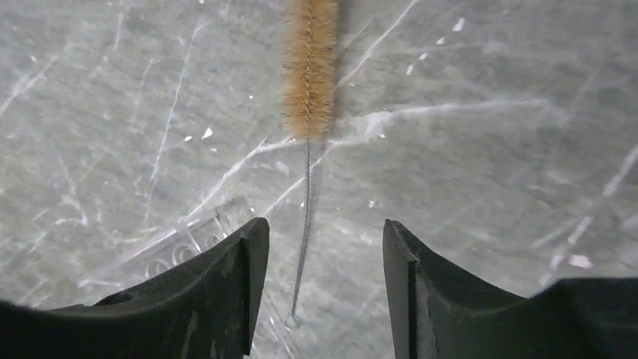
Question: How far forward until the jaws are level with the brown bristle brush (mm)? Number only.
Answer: 65

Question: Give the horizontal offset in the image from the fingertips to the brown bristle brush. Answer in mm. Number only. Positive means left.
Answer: 7

